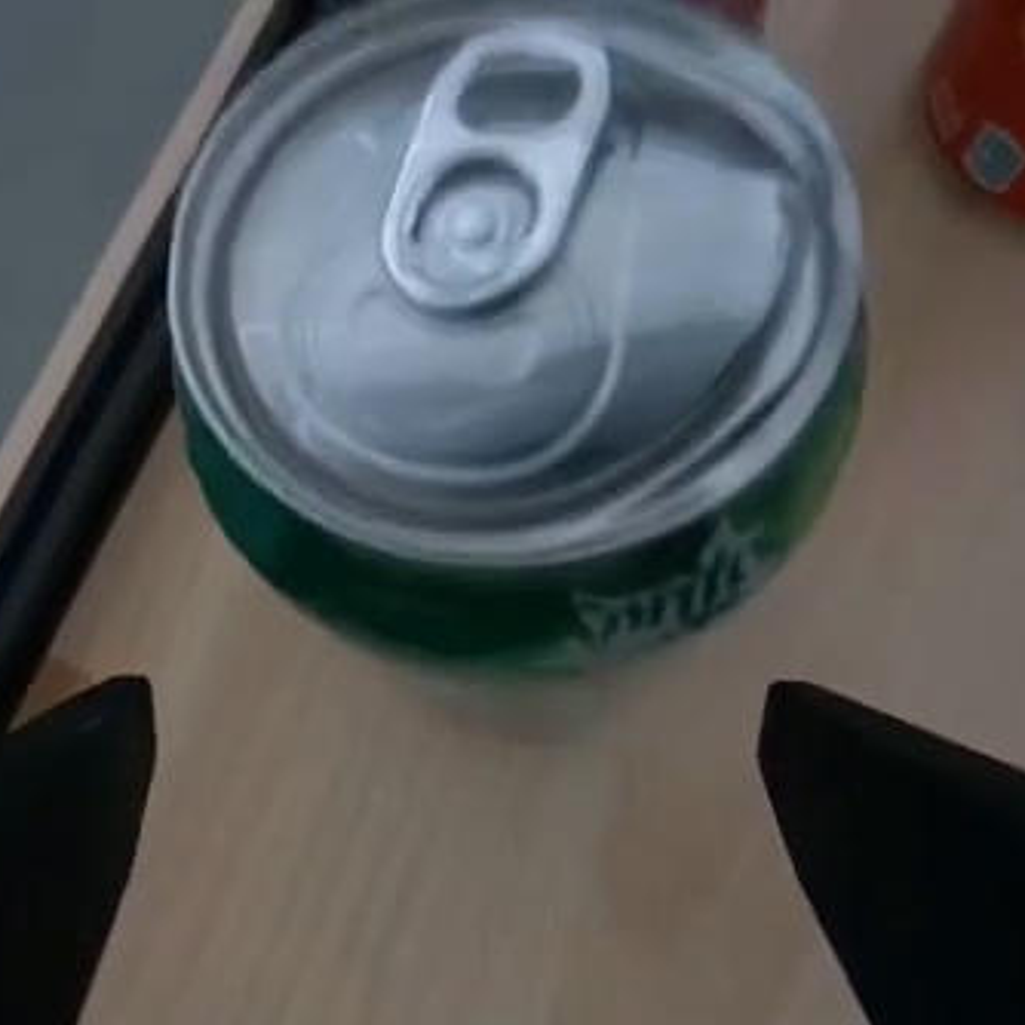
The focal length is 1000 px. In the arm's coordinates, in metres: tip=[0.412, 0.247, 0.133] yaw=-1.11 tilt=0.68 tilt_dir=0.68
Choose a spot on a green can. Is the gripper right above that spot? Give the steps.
Green can: pixel (510, 336)
Where the gripper would land: (469, 731)
Offset right in the picture ≈ 0.008 m
Offset up in the picture ≈ 0.022 m
Picture right, in the arm's axes = (cos(yaw), sin(yaw)) = (cos(-1.11), sin(-1.11)) = (0.445, -0.896)
Picture up, in the arm's axes = (-sin(yaw), cos(yaw)) = (0.896, 0.445)
Move = offset right × picture right + offset up × picture up = 0.008 × (0.445, -0.896) + 0.022 × (0.896, 0.445) = (0.023, 0.003) m
Target = tip + move = (0.412, 0.247) + (0.023, 0.003) = (0.435, 0.250) m
Distance to move = √(0.023² + 0.003²) = 0.023 m
Lined up (within 0.02 m)? 0.023 ≥ 0.02, so no
